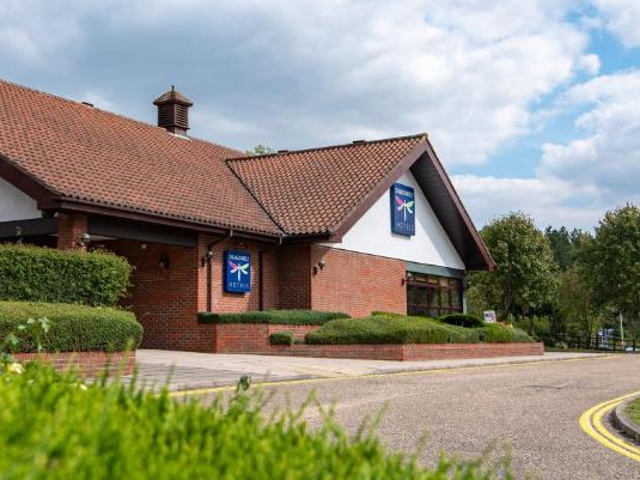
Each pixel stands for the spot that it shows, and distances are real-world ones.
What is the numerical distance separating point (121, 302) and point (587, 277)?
125ft

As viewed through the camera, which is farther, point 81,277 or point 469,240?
point 469,240

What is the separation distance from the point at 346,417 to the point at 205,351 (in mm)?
13203

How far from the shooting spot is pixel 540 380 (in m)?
17.5

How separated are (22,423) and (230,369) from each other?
1398 centimetres

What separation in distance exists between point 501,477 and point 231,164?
25.6 metres

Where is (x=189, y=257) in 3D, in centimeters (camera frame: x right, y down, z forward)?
(-370, 51, 2307)

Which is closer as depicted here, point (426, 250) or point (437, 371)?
point (437, 371)

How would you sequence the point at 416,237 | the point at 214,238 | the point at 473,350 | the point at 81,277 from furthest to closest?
the point at 416,237 → the point at 473,350 → the point at 214,238 → the point at 81,277

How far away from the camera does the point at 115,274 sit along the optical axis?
57.5ft

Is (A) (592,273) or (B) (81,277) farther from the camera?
(A) (592,273)

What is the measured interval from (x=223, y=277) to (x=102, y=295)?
6.90 metres

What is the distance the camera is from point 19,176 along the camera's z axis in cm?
1835

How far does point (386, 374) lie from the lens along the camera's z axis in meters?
17.2

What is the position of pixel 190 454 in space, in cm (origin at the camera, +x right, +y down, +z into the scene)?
(-40, 67, 256)

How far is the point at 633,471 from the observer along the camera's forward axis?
7774 millimetres

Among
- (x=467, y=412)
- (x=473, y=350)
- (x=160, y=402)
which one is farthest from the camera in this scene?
(x=473, y=350)

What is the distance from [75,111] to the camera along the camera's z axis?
25733mm

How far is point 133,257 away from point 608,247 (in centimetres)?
3754

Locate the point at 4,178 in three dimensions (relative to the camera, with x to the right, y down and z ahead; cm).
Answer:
(-748, -144, 1888)

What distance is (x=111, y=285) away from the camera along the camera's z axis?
1753 cm

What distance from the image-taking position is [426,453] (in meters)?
7.76

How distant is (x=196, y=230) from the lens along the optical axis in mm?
22286
